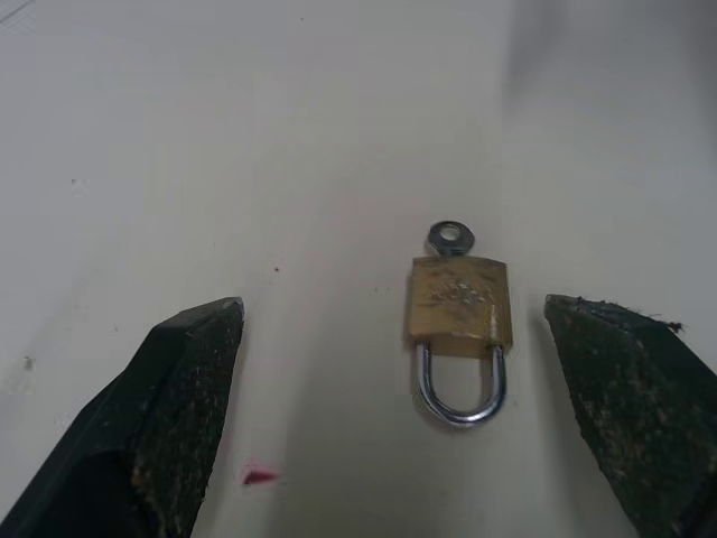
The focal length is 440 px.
how far away is the brass padlock at column 456, row 300 from the key at column 449, row 237
[centimetres]
2.7cm.
Calculate the distance from pixel column 240, row 416 to pixel column 416, row 170. [centimetres]
9.1cm.
Any idea how far pixel column 579, row 377 is from pixel column 389, row 512? [centimetres]
4.7cm.
